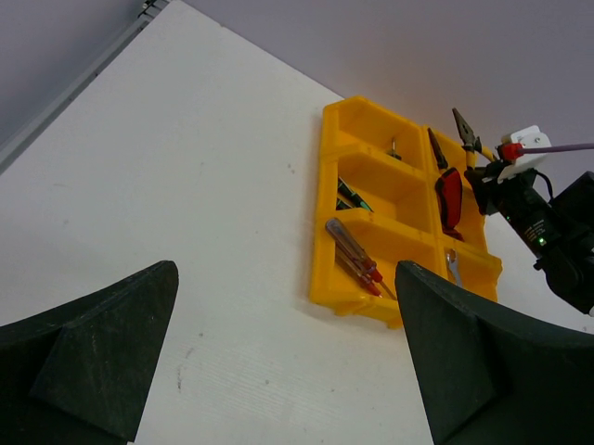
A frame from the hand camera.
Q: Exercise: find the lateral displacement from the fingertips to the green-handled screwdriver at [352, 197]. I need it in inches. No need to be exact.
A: right 4 inches
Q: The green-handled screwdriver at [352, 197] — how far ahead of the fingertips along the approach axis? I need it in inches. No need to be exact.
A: 12 inches
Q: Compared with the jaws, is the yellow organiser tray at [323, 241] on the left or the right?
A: right
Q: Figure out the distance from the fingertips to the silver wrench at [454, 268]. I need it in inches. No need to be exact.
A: 17 inches
